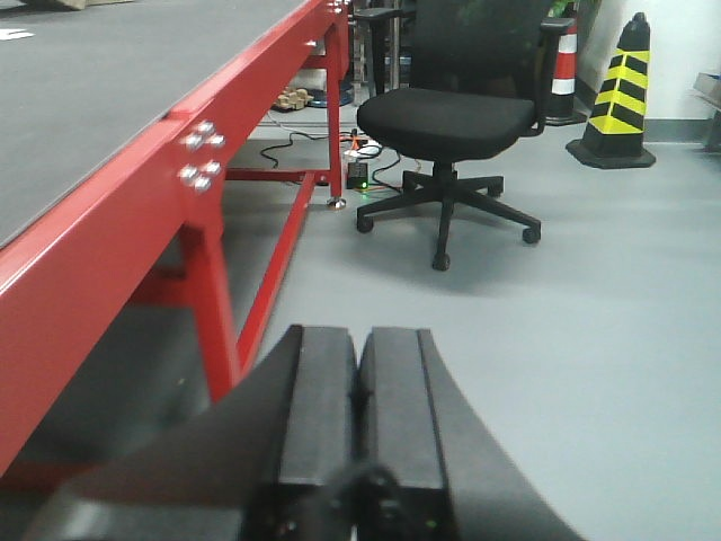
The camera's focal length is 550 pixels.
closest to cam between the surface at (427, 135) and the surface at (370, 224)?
The closer one is the surface at (427, 135).
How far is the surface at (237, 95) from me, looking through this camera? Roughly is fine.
I'd say 825 millimetres.
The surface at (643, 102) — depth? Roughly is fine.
2282 millimetres or so.
